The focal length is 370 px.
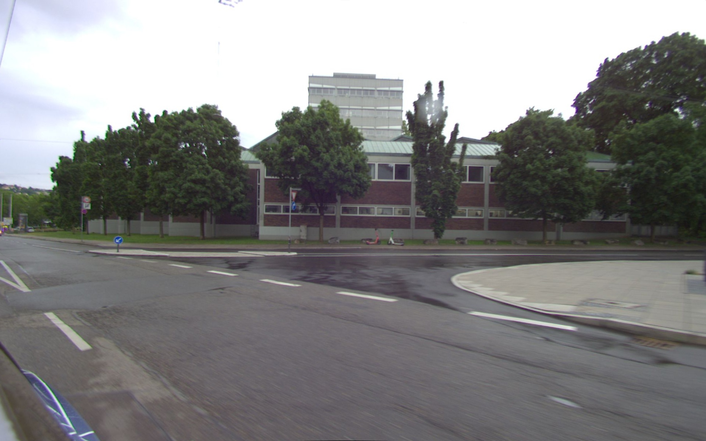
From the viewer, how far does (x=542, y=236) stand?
1394 inches

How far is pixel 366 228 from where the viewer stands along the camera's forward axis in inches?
1360

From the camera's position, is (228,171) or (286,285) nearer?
(286,285)

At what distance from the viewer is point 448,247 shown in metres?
28.9

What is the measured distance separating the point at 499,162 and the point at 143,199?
1447 inches

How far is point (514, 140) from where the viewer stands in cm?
2976

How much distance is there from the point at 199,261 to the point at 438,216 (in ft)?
57.9

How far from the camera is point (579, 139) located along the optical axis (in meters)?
27.5

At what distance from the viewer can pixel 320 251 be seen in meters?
26.1

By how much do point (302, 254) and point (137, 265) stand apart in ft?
35.2

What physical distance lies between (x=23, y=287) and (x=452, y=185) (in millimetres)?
25773

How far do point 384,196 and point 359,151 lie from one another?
5.79m

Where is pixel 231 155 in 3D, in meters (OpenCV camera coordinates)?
(-10.66, -5.64, 33.53)

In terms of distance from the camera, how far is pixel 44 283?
12.0 metres

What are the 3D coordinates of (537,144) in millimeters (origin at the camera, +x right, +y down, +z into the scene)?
(14713, -5654, 28446)

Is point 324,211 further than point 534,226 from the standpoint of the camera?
No

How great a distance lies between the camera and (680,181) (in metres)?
27.2

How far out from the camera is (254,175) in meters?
41.0

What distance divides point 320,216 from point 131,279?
22181 mm

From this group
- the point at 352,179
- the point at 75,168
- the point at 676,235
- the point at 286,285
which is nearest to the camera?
the point at 286,285

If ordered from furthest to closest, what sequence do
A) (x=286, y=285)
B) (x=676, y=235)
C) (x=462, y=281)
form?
1. (x=676, y=235)
2. (x=462, y=281)
3. (x=286, y=285)

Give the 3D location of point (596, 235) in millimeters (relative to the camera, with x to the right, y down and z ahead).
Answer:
(24200, 1532, 35594)

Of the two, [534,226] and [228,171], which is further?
[534,226]
